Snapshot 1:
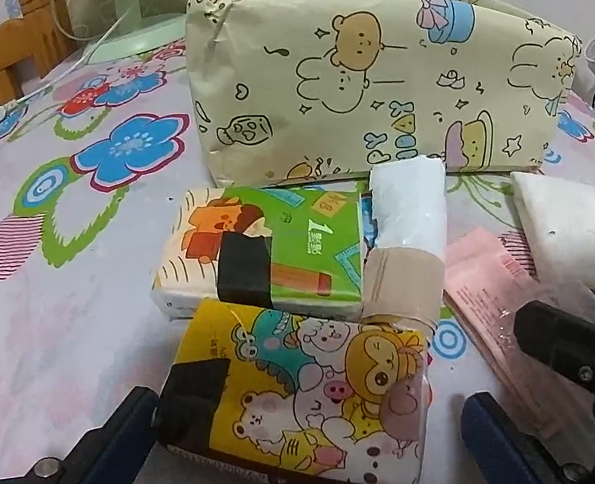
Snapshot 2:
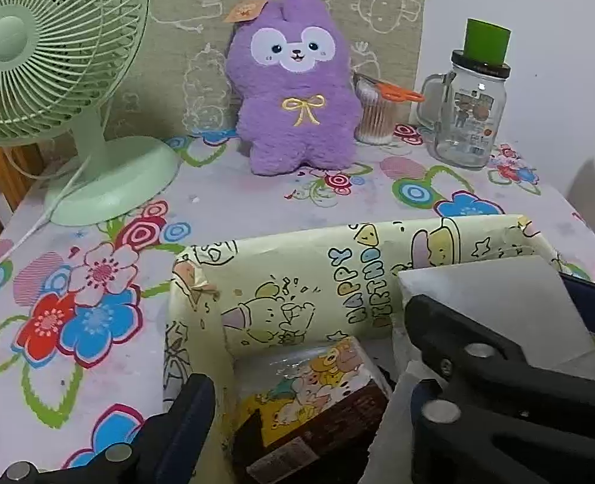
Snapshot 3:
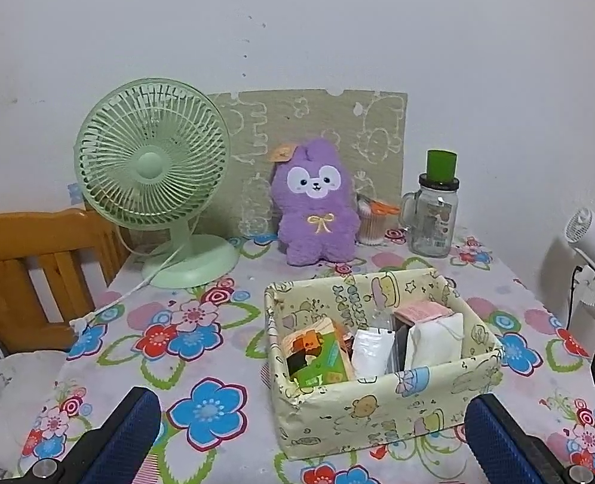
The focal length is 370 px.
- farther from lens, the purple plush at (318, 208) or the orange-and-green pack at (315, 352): The purple plush.
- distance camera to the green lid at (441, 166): 0.574m.
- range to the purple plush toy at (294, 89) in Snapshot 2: 0.355m.
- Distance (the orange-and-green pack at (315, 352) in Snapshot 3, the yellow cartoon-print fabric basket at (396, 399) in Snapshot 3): 0.084m.
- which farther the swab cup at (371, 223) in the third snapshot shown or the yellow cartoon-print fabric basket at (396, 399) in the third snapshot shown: The swab cup.
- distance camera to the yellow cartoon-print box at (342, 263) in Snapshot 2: 0.176m.
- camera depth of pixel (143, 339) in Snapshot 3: 0.444m.
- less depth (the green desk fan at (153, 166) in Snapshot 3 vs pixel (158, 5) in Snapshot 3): The green desk fan at (153, 166) in Snapshot 3.
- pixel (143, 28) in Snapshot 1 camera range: 0.414m.
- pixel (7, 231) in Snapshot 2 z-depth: 0.336m.
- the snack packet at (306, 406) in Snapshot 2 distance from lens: 0.140m.
